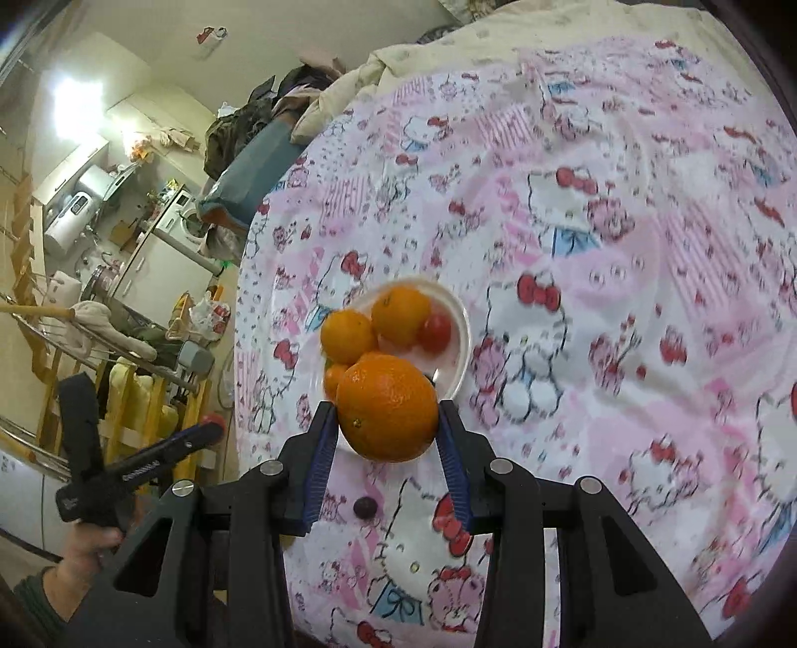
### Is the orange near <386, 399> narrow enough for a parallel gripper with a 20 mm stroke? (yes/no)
no

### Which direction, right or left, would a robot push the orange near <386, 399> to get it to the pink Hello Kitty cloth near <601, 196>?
right

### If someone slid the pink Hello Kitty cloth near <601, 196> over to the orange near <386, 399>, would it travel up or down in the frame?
down

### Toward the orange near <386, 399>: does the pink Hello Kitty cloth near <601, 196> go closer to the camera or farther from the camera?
closer

